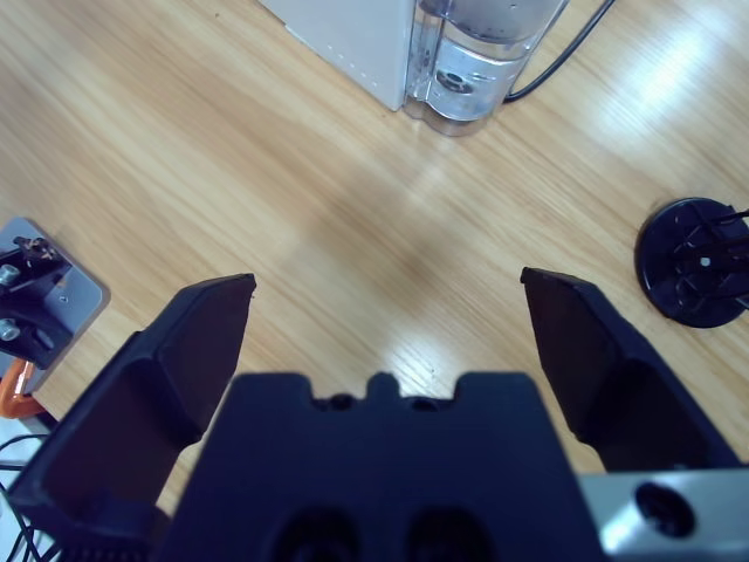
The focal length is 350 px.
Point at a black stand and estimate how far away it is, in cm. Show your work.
Position in the image: (693, 245)
Opposite edges: (692, 198), (692, 326)
Size in the image = 326 - 198 = 128 px
Real size ≈ 10.8 cm
Distance = focal length * real size / size in the image = 350 * 10.8 / 128 = 29.5 cm
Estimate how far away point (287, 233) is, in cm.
29.4
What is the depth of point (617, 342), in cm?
7.7
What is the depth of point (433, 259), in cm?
29.5
